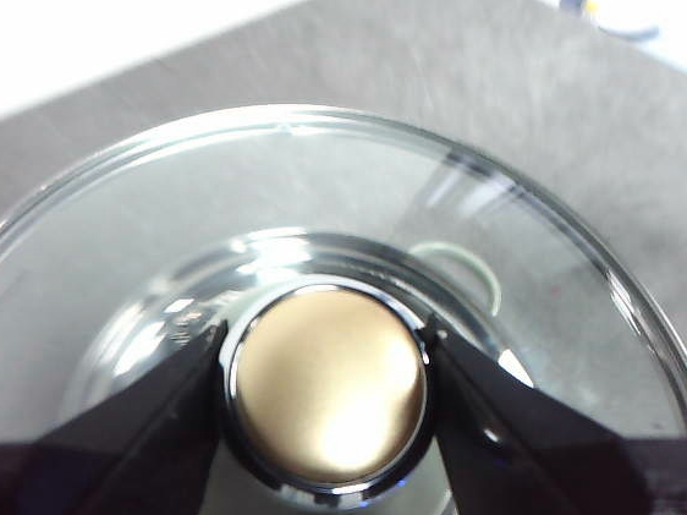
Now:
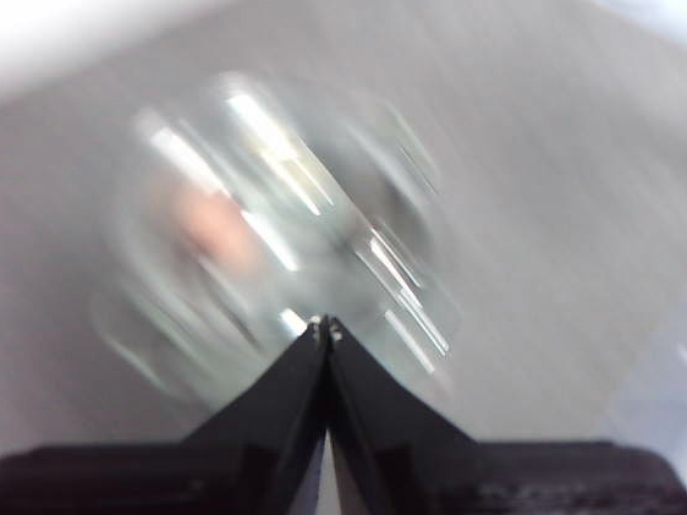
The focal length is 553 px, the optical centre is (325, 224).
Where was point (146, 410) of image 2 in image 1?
out of view
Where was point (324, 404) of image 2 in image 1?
on the gripper
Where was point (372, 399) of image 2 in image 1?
on the gripper
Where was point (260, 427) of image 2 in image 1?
on the gripper
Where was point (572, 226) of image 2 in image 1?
hidden
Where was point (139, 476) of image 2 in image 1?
on the gripper
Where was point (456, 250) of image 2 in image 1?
hidden
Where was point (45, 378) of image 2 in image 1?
out of view
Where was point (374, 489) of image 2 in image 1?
on the gripper
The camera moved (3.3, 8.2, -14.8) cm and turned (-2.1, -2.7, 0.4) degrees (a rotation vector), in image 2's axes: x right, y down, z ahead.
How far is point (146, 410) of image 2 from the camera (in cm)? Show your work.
Match in image 1: out of view, so can't triangulate
Estimated depth ≈ 48.5 cm
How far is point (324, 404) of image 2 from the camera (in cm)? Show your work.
Match in image 1: it moves with the camera, so can't triangulate
Estimated depth ≈ 11.4 cm
